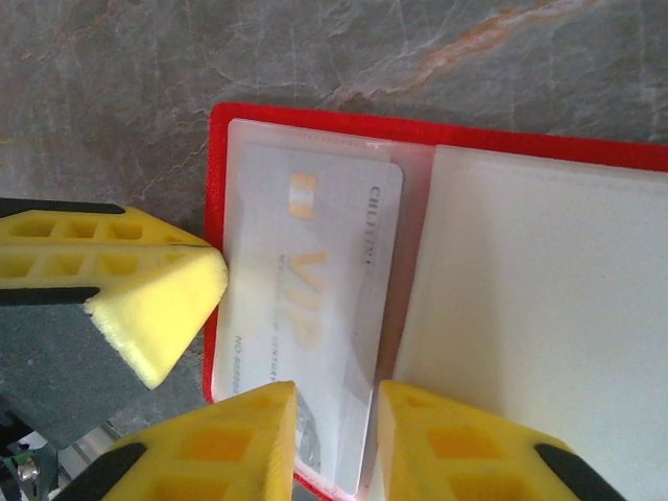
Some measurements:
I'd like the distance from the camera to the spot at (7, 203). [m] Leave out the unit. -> 0.123
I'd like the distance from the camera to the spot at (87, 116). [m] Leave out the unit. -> 0.184
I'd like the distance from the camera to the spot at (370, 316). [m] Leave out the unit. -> 0.101
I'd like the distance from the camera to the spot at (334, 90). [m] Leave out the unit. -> 0.105
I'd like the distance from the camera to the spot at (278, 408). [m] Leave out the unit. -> 0.076
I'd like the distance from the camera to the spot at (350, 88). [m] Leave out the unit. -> 0.102
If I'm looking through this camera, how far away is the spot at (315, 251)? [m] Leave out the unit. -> 0.107
